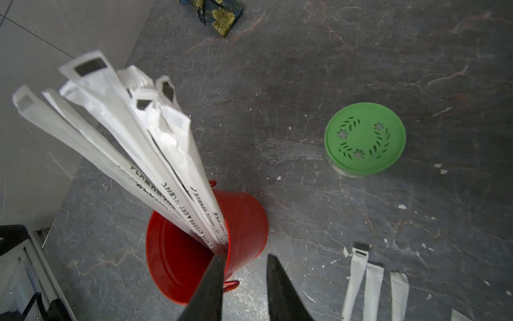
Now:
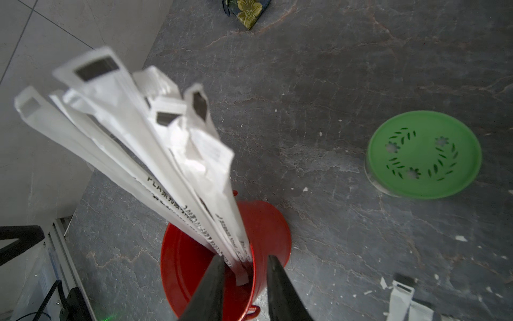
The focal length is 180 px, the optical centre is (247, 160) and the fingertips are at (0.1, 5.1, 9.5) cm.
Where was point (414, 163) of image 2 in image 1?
[359, 145]
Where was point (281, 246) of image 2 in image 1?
[258, 230]
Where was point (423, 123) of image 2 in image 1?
[365, 113]
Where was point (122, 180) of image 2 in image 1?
[107, 169]
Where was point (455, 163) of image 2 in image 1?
[388, 143]
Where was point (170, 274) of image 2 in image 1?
[157, 265]
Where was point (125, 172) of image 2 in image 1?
[110, 161]
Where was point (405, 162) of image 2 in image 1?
[353, 145]
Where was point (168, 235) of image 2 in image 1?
[153, 223]
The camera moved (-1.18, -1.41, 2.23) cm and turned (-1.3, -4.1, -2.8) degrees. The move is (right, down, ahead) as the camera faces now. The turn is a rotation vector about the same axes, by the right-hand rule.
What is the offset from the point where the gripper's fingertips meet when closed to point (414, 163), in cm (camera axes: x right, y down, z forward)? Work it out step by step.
Same point in image 1: (359, 145)
Lens distortion: small
Corrected for the turn = (359, 145) rotated by (1.3, 4.1, 2.8) degrees = (379, 146)
Disparity in x = 379 − 414 = -35 px
Pixels from centre = 379 − 247 = 132 px
Depth = (focal length × move right − pixels from centre × move ahead) ÷ disparity = (180 × (-1.18) − 132 × 2.23) ÷ (-35) = (-212.4 − 294.36) ÷ (-35) = -506.76 ÷ (-35) = 14.5 cm
Right of the camera ≈ 13.6 cm
Down from the camera ≈ 0.2 cm
Offset = (right, down, depth) − fingertips = (13.6, 0.2, 14.5) − (0.1, 5.1, 9.5) = (13.5, -4.9, 5.0) cm
Would closing now pinch that exact spot? no
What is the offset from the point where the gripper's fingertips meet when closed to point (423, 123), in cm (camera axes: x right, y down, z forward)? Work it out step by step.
Same point in image 1: (365, 113)
Lens distortion: small
Corrected for the turn = (365, 113) rotated by (1.3, 4.1, 2.8) degrees = (388, 113)
Disparity in x = 388 − 423 = -35 px
Pixels from centre = 388 − 247 = 141 px
Depth = (focal length × move right − pixels from centre × move ahead) ÷ disparity = (180 × (-1.18) − 141 × 2.23) ÷ (-35) = (-212.4 − 314.43) ÷ (-35) = -526.83 ÷ (-35) = 15.1 cm
Right of the camera ≈ 14.9 cm
Down from the camera ≈ -2.9 cm
Offset = (right, down, depth) − fingertips = (14.9, -2.9, 15.1) − (0.1, 5.1, 9.5) = (14.8, -8.0, 5.6) cm
Would closing now pinch that exact spot? no
